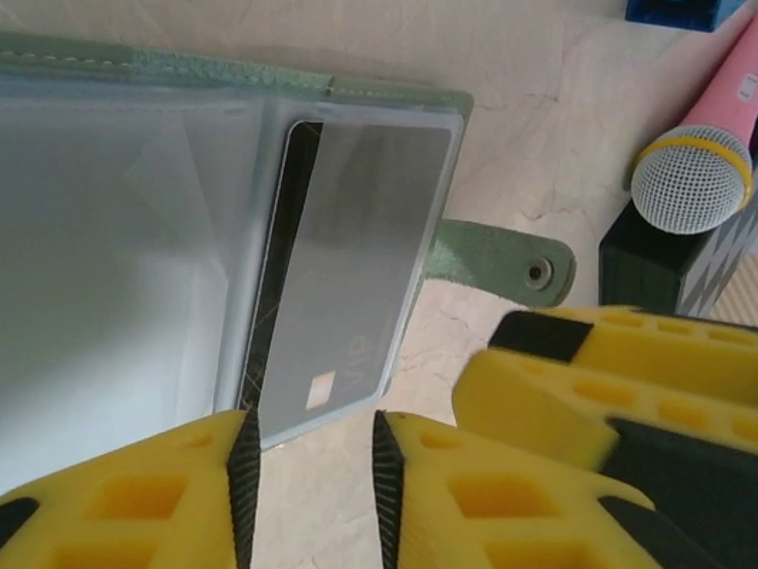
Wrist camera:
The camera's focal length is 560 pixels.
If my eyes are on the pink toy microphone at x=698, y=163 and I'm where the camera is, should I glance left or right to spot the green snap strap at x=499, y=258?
left

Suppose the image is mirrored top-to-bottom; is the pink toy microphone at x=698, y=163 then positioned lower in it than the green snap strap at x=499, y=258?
yes

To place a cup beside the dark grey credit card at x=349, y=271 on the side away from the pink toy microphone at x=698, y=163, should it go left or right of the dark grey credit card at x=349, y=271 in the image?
left

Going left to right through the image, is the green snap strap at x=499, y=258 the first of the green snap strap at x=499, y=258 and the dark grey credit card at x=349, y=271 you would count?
no

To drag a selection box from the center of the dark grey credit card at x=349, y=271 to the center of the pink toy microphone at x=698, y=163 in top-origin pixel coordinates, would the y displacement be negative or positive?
negative

